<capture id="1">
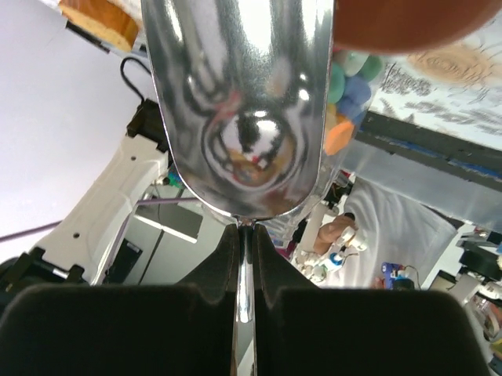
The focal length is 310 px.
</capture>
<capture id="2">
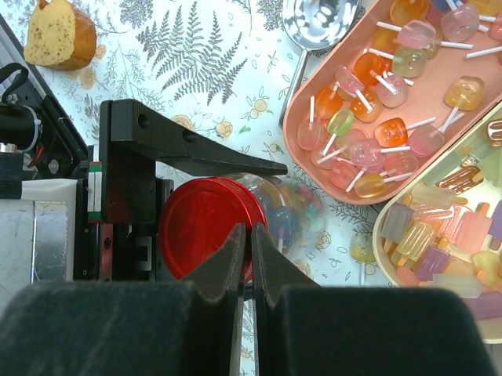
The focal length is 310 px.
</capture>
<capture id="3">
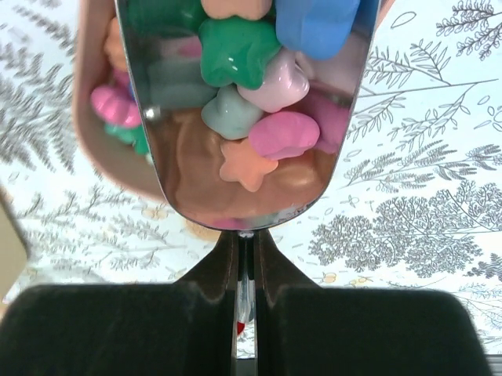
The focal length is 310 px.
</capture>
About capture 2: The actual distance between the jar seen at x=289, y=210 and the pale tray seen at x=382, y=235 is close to 80 millimeters.
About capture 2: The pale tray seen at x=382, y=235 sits 225 millimeters from the camera.
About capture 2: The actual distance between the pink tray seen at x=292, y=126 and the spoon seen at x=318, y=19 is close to 93 millimeters.
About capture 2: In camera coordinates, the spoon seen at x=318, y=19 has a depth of 250 millimeters.
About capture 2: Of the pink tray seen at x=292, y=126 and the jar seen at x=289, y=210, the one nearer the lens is the jar.
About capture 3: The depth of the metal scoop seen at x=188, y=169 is 98 millimeters.
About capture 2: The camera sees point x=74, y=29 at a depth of 378 millimeters.
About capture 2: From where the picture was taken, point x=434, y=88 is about 222 millimeters away.
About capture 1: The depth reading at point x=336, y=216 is 1124 millimeters.
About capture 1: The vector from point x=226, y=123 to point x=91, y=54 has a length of 677 millimeters.
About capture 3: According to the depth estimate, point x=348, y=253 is 254 millimeters from the camera.
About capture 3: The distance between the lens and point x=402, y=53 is 157 millimeters.
